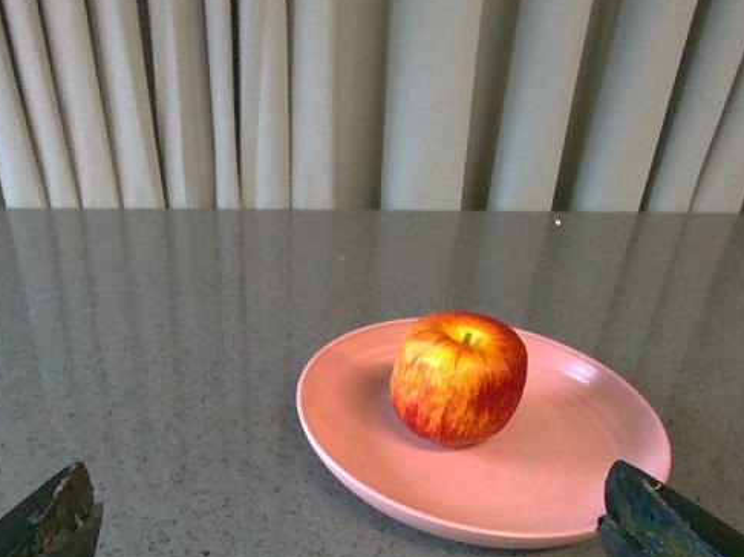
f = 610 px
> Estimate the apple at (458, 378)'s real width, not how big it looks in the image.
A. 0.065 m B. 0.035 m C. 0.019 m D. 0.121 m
A. 0.065 m
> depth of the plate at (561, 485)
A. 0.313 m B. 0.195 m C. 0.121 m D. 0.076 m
A. 0.313 m
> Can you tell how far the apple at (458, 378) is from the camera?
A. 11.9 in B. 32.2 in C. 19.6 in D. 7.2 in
A. 11.9 in
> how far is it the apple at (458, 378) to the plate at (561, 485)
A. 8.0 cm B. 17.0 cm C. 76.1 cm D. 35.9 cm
A. 8.0 cm
